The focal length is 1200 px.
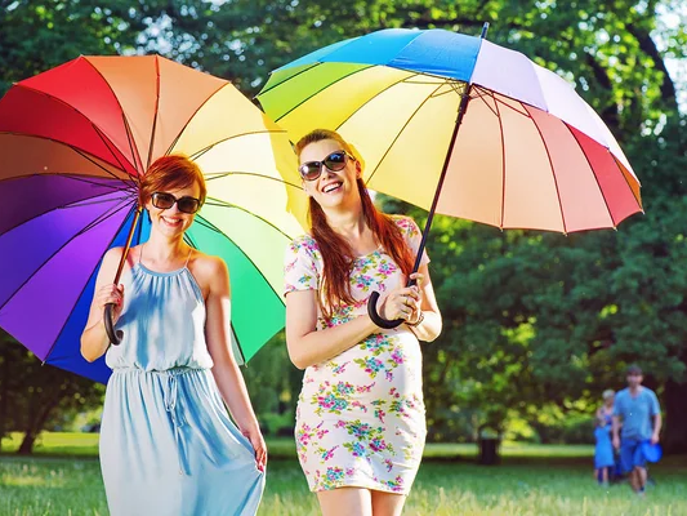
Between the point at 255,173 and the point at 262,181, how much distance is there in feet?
0.24

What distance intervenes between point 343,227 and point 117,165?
5.44 ft

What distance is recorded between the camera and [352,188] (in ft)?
15.6

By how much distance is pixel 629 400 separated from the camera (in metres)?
15.8

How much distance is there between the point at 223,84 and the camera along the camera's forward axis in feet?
18.4

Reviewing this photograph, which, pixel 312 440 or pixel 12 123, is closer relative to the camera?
pixel 312 440

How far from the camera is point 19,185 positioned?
6174 millimetres

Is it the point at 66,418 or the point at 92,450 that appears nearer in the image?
the point at 92,450

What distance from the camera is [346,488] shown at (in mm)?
4336

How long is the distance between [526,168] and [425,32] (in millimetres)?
1069

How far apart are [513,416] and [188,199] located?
4392 cm

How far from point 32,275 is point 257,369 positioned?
22.7 m

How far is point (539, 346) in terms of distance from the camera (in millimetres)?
23923

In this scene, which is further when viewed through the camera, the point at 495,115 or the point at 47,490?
the point at 47,490

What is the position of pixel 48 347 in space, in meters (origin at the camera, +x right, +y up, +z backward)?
(-1.50, -0.45, -6.07)

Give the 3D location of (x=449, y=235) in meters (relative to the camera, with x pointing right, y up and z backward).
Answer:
(2.49, 0.53, -28.19)

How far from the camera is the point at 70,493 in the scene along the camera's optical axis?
12.2 metres

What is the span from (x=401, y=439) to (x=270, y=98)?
7.09 feet

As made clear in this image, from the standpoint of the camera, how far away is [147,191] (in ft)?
16.2

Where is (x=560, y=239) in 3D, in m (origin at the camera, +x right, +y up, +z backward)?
(4.57, 0.39, -25.26)

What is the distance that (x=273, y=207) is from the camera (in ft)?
20.2

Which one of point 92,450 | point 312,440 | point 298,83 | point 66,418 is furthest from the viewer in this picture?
point 66,418

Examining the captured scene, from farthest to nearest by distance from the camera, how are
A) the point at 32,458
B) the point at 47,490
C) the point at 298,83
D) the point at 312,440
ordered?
the point at 32,458 > the point at 47,490 > the point at 298,83 > the point at 312,440
